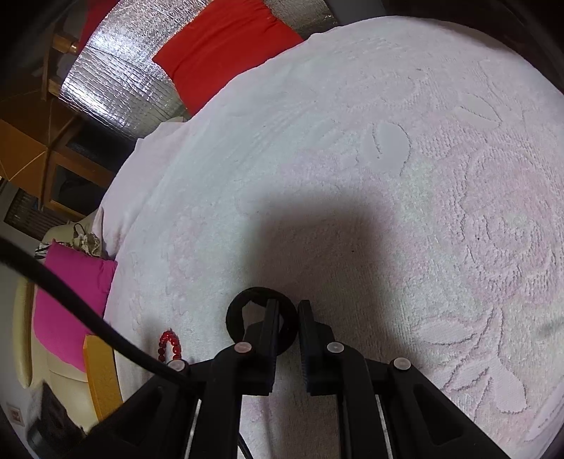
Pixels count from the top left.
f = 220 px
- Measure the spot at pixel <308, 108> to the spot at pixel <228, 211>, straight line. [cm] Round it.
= 14
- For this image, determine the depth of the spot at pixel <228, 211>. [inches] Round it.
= 8
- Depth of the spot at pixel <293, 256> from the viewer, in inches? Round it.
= 6
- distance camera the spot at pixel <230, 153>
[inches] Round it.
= 10
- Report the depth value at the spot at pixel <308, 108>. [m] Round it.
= 0.19
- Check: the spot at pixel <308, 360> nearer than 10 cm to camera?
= Yes.
